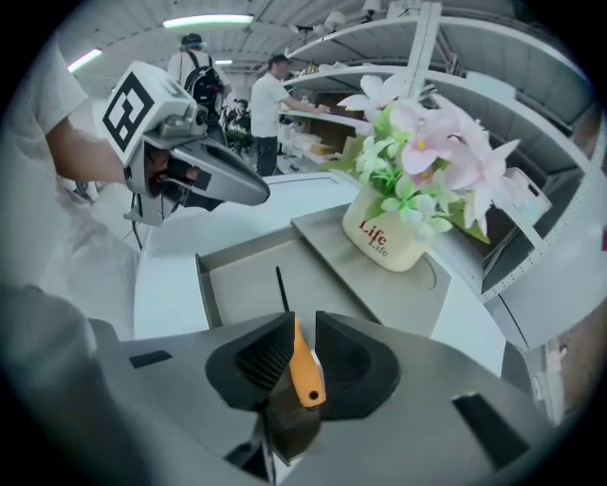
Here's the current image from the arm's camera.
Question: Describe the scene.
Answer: A gripper holds a tool with an orange handle and a thin dark shaft over a grey tray on a white surface. A pot of pink and green flowers stands beside the tray, and another gripper device is at the left. Behind them are people and long shelves in a room with bright ceiling lights.

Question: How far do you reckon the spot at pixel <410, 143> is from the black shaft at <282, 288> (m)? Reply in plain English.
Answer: Straight line: 0.198 m.

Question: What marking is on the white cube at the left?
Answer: It has a black and white square pattern, like a printed tag.

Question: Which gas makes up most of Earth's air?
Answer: Nitrogen makes up most of Earth's air.

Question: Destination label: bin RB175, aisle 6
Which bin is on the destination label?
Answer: The label gives bin RB175.

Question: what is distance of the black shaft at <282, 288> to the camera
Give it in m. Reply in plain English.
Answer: That's 0.185 m.

